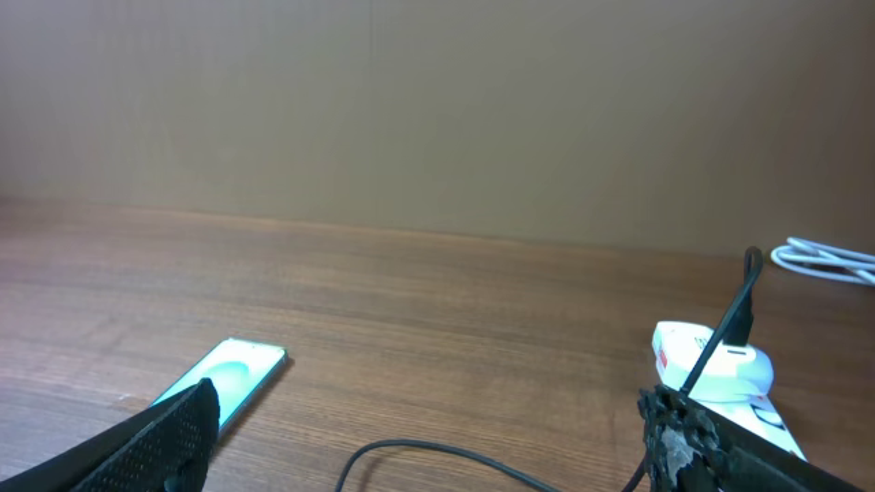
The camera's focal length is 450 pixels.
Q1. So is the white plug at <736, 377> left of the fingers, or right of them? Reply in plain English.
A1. For alignment with the white plug at <736, 377>, the direction of travel is right.

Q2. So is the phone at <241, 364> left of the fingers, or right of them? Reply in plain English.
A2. For alignment with the phone at <241, 364>, the direction of travel is left.

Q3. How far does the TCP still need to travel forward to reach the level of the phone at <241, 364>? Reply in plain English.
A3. Counting only the direction the gripper points, the phone at <241, 364> is ahead of the jaw tips by 22.5 cm.

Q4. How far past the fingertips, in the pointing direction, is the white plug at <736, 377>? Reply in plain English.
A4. Looking down the gripper's axis, the fingertips are behind the white plug at <736, 377> by 16.7 cm.

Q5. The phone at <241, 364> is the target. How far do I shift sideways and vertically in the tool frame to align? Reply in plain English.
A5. The in-plane displacement from the gripper axis to the phone at <241, 364> amounts to 16.4 cm to the left and 17.6 cm down.

